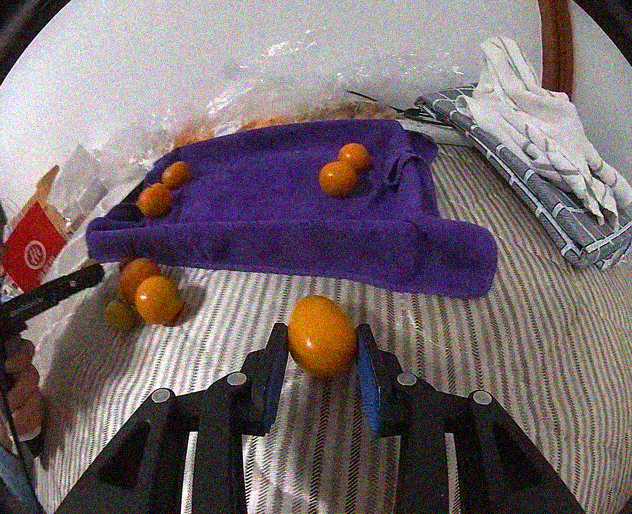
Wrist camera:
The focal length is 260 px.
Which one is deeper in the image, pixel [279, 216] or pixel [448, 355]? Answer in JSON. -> {"answer": "pixel [279, 216]"}
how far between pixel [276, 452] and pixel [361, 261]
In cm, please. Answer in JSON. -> {"answer_cm": 11.2}
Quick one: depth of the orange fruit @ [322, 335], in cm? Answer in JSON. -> {"answer_cm": 10.2}
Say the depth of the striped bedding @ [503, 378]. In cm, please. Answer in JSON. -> {"answer_cm": 9.4}
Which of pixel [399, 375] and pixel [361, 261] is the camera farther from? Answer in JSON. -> {"answer": "pixel [361, 261]"}
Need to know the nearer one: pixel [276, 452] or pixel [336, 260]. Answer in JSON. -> {"answer": "pixel [276, 452]"}
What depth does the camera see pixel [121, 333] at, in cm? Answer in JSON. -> {"answer_cm": 15.2}
